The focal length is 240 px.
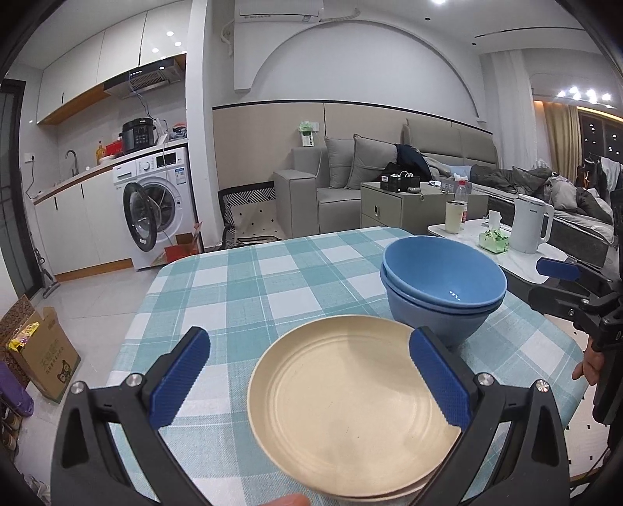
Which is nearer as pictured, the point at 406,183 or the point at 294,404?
the point at 294,404

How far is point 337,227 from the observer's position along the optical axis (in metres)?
1.656

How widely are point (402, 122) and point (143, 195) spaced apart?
2.525 m

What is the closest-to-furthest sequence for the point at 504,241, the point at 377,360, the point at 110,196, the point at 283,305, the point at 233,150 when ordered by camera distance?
the point at 377,360 → the point at 283,305 → the point at 504,241 → the point at 110,196 → the point at 233,150

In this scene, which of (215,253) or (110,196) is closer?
(215,253)

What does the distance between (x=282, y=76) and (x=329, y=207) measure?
1.453 metres

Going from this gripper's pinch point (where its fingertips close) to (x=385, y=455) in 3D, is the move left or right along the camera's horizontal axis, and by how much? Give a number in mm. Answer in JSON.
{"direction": "right", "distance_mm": 67}

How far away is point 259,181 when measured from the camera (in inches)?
83.69

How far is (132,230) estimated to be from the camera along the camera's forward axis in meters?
1.369

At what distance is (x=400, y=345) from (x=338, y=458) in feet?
0.474

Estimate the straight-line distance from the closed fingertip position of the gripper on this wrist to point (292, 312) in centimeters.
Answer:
24.5

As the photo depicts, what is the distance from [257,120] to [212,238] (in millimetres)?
1145

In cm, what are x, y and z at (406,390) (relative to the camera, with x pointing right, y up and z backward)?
(9.7, -13.4, -20.0)

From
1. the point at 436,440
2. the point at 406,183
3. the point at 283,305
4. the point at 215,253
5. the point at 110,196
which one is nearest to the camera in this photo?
the point at 436,440

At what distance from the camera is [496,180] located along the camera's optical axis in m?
1.647

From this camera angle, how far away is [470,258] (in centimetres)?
30.1

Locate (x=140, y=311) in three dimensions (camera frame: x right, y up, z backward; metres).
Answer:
(-0.323, -0.101, -0.364)

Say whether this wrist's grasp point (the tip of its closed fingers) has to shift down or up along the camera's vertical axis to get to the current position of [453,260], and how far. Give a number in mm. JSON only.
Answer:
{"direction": "up", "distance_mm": 31}

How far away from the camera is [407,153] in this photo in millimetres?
1749

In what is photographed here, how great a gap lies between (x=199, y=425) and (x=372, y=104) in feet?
8.818

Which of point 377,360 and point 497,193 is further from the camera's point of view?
point 497,193

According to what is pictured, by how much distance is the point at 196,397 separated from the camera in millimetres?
218

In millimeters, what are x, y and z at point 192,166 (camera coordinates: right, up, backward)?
(-823, 645, -1440)

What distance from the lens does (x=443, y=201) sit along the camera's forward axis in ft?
3.456

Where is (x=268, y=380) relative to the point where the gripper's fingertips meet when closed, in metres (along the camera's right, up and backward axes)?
(-0.040, -0.083, -0.077)

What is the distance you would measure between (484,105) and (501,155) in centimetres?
80.7

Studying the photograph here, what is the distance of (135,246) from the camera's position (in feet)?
4.856
